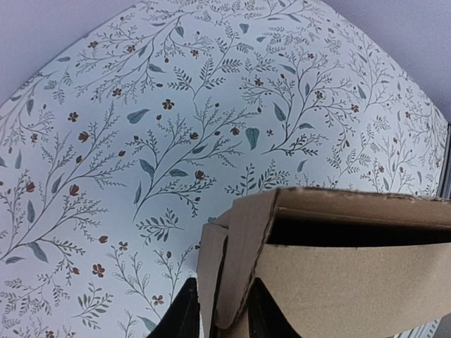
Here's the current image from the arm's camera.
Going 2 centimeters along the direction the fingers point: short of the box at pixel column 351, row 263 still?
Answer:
no
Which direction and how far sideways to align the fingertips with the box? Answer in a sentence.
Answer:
To be in line with the box, the fingertips should slide 6.2 centimeters to the right.
